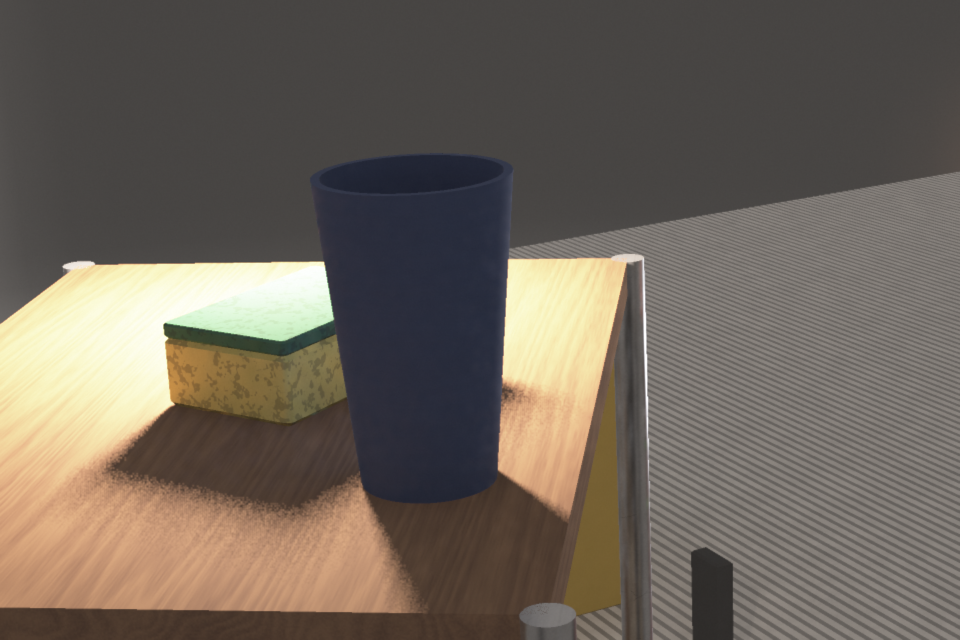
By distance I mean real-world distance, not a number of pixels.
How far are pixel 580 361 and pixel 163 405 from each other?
168 mm

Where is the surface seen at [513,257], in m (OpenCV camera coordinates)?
(0.109, -0.204, 6.030)

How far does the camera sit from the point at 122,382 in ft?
2.479

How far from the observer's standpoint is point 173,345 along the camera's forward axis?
0.713 metres

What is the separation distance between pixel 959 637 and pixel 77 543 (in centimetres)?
290.1

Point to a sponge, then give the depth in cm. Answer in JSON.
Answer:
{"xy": [259, 352], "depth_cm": 69.0}

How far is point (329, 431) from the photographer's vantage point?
27.01 inches

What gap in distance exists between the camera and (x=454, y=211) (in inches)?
22.80

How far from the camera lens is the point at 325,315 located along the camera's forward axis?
2.340 feet

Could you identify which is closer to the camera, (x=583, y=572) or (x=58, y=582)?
(x=58, y=582)

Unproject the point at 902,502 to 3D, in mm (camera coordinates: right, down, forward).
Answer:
(887, 383, 3889)

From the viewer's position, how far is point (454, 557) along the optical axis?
0.569 metres

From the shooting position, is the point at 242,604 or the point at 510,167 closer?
the point at 242,604

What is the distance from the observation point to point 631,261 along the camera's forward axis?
903 mm

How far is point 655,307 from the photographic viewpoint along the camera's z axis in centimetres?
538.9

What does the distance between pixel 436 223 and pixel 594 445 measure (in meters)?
0.154

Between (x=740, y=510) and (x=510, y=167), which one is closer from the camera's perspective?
(x=510, y=167)

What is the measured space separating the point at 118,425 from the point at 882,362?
4.260m
